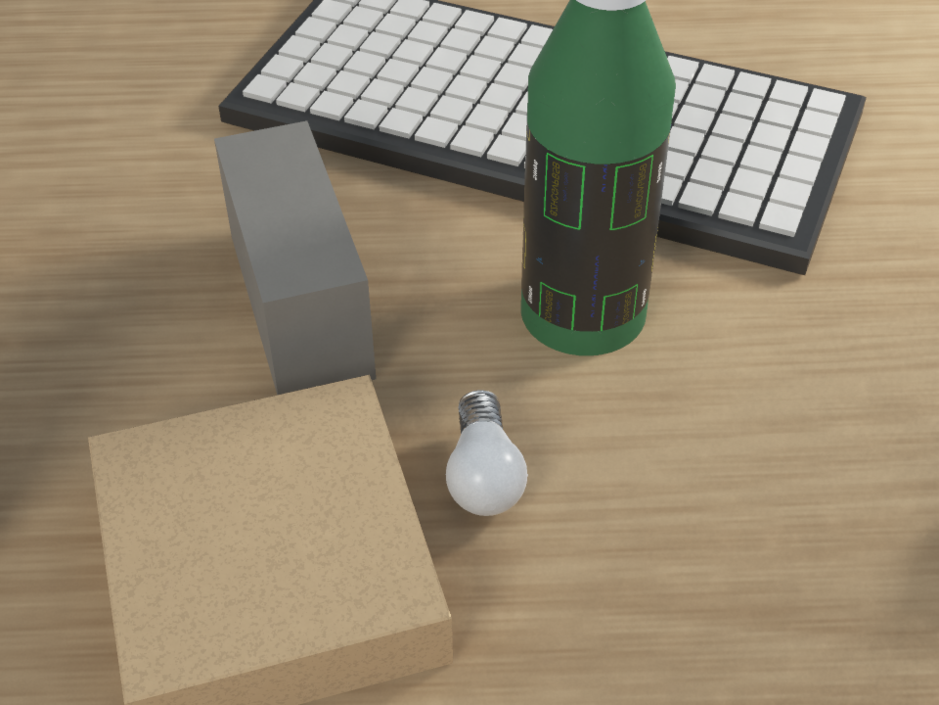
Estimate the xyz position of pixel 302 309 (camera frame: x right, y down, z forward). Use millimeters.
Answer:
(-65, -17, 523)

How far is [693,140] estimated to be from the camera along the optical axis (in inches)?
25.48

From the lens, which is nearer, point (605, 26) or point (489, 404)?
point (605, 26)

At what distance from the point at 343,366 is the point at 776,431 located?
0.178 m

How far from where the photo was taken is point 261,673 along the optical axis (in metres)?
0.439

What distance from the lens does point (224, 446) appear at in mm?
500

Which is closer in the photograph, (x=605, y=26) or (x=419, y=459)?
(x=605, y=26)

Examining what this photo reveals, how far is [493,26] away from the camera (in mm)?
715

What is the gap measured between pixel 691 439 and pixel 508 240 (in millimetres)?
140

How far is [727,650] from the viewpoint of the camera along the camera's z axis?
0.475 metres

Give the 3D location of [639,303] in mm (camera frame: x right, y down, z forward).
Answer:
(71, -21, 564)

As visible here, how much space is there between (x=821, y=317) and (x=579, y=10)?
194 millimetres

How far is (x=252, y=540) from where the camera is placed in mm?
471

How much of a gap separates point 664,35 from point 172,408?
1.165 feet

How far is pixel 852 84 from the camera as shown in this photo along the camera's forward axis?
70.7 centimetres

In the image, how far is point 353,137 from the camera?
0.656m
